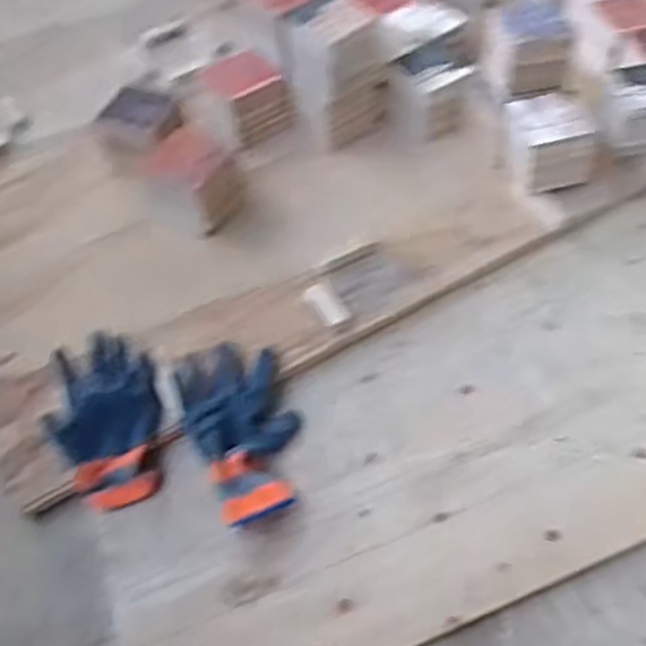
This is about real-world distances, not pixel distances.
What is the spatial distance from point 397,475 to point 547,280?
325mm

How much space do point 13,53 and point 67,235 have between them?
26.5 centimetres

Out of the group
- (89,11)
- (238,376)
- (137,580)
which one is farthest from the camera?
(89,11)

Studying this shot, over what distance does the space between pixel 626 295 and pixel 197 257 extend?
0.523 metres

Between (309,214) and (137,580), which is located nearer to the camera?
(137,580)

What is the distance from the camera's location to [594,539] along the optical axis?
766mm

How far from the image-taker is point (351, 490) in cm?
79.7

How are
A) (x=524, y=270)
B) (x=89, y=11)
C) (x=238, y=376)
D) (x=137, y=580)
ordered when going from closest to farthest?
(x=137, y=580)
(x=238, y=376)
(x=524, y=270)
(x=89, y=11)

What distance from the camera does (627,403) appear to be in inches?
33.01

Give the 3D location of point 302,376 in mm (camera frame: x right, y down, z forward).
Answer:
(-20, 60, 862)

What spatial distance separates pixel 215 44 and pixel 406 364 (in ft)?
1.920

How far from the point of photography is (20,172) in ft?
3.219

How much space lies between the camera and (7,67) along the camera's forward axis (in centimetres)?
102.0

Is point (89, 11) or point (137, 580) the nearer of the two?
point (137, 580)

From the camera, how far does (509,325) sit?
0.907 meters

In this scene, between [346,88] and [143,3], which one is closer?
[346,88]

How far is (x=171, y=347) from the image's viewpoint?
853mm

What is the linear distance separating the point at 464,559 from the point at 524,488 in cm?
10.0

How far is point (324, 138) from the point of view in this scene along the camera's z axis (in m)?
1.009

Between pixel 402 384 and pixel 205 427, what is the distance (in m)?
0.218

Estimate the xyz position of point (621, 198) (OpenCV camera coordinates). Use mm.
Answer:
(407, -168, 1037)

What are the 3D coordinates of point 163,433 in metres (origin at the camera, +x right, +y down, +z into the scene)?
(-0.160, 0.114, 0.810)

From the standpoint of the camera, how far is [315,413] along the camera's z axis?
843 mm
